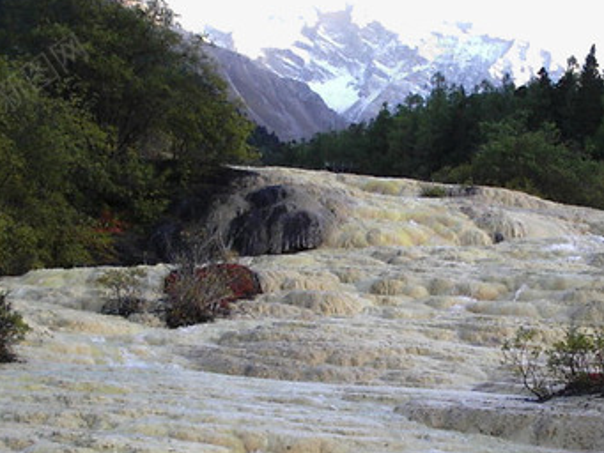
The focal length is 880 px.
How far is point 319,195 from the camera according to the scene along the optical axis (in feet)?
74.7

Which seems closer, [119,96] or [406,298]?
[406,298]

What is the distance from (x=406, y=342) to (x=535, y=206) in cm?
1413

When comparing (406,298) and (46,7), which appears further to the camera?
(46,7)

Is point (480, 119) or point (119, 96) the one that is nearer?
point (119, 96)

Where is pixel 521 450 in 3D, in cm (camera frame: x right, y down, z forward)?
(189, 194, 735)

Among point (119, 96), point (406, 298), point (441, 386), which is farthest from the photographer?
point (119, 96)

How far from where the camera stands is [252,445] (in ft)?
23.5

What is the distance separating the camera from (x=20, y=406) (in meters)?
8.14

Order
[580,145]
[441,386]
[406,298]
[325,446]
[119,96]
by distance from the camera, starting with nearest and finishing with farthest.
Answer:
[325,446], [441,386], [406,298], [119,96], [580,145]

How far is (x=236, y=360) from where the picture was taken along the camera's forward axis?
1154 cm

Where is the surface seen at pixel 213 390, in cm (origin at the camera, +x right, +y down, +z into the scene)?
(-93, 176, 957)

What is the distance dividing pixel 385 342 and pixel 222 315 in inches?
137

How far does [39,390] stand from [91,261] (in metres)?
13.2

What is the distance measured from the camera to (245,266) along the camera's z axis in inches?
695

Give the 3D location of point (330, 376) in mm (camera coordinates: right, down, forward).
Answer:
(359, 1855, 10866)

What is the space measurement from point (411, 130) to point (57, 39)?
3327cm

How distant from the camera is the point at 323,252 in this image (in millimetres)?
20565

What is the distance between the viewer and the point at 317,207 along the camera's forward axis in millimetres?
21992

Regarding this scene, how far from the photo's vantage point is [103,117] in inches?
1169

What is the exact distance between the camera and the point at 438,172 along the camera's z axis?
49.3 metres

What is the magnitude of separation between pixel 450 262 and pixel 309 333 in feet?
21.5

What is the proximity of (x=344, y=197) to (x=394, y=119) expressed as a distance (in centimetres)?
4155
